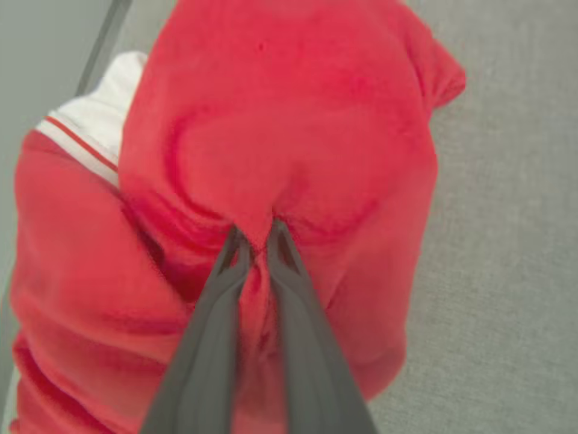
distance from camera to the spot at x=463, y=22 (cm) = 17.3
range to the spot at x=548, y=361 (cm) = 15.5
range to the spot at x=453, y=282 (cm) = 15.8
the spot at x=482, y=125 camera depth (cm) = 16.5
